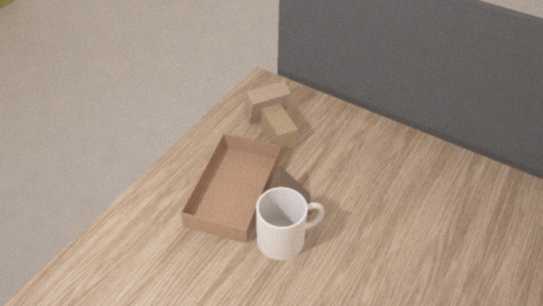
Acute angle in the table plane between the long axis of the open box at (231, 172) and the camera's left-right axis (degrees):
73
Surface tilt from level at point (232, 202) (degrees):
0
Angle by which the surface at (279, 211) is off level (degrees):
90
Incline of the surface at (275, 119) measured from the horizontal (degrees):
1
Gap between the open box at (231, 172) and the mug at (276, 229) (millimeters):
12
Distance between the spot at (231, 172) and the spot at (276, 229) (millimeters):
235
